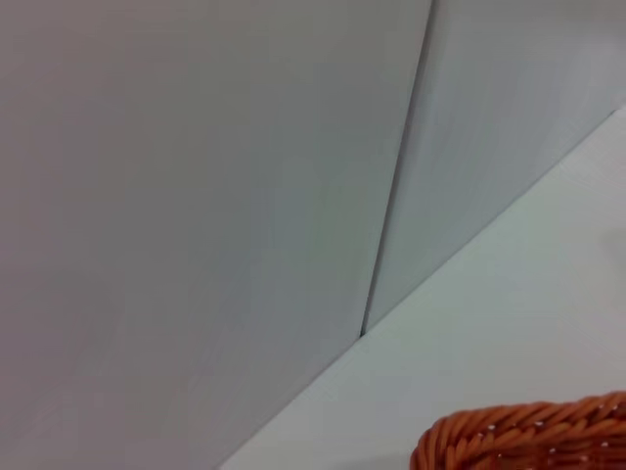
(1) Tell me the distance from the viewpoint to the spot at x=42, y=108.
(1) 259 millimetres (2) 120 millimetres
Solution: (2) 120 millimetres
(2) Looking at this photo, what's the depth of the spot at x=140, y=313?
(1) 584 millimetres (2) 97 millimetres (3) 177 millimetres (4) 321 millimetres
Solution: (3) 177 millimetres
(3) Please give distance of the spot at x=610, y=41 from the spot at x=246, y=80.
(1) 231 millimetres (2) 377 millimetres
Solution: (2) 377 millimetres
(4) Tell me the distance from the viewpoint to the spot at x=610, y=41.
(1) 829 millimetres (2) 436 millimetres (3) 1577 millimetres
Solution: (2) 436 millimetres
